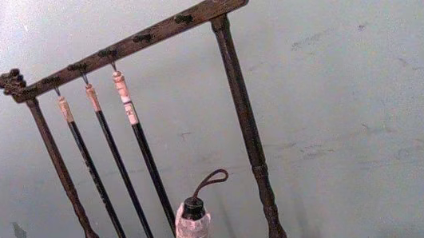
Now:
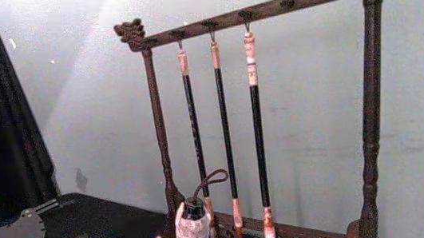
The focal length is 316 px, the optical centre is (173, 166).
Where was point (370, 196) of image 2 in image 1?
[272, 218]
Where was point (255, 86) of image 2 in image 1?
[137, 124]
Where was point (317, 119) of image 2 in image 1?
[223, 139]
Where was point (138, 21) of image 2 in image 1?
[15, 71]
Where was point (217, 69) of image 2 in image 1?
[99, 112]
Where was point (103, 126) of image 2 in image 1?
[27, 176]
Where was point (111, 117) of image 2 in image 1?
[32, 165]
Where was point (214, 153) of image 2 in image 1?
[138, 187]
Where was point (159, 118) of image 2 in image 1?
[60, 168]
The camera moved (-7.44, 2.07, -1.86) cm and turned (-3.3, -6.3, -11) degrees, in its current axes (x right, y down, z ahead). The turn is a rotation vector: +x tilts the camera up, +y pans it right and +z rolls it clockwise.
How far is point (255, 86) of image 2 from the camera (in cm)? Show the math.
Match in image 1: (137, 124)
Lens distortion: small
With the camera's turn undone = (137, 124) rotated by (3.3, 6.3, 11) degrees = (182, 103)
Parallax in x = 182 − 255 = -73 px
Pixels from centre = 182 − 173 = 9 px
Depth = (focal length × move right − pixels from centre × move ahead) / parallax = (316 × (-7.44) − 9 × (-1.86)) / (-73) = (-2351.04 − (-16.74)) / (-73) = -2334.3 / (-73) = 32.0 cm
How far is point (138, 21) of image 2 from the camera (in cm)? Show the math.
Match in image 1: (15, 71)
Lens distortion: small
With the camera's turn undone = (15, 71) rotated by (3.3, 6.3, 11) degrees = (75, 31)
Parallax in x = 75 − 138 = -63 px
Pixels from centre = 75 − 173 = -98 px
Depth = (focal length × move right − pixels from centre × move ahead) / parallax = (316 × (-7.44) − (-98) × (-1.86)) / (-63) = (-2351.04 − 182.28) / (-63) = -2533.32 / (-63) = 40.2 cm
